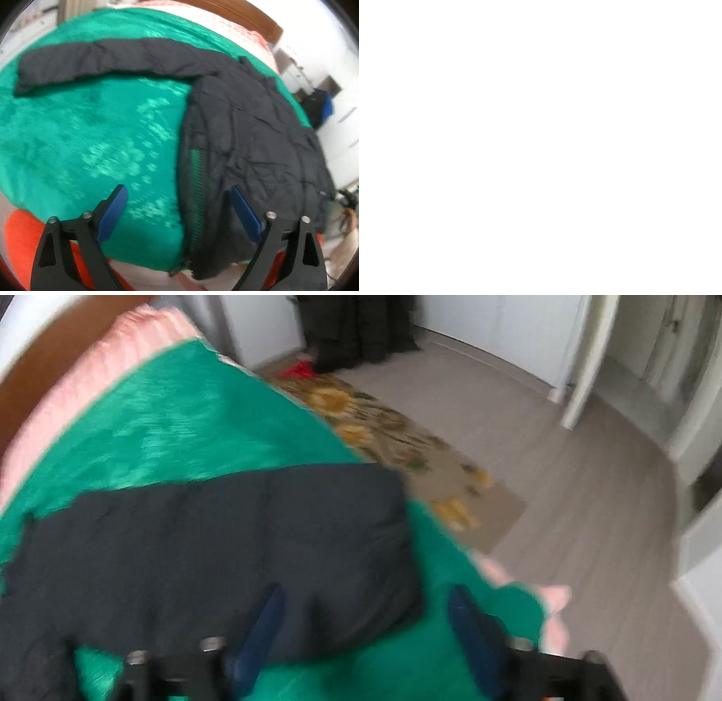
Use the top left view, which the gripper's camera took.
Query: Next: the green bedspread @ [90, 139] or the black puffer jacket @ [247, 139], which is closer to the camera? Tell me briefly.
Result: The green bedspread.
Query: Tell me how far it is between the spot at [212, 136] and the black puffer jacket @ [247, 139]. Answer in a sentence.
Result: It comes to 6.4 cm.
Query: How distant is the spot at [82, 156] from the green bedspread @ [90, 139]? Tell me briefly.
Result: ~2.5 cm
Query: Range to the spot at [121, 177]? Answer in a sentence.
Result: I'd estimate 14.7 cm.
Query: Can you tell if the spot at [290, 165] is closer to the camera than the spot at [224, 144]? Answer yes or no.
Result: No
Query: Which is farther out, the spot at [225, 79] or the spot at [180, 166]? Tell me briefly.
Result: The spot at [225, 79].
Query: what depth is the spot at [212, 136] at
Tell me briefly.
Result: Around 17.2 cm.
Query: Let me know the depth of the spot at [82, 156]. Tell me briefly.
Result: Looks like 13.7 cm.
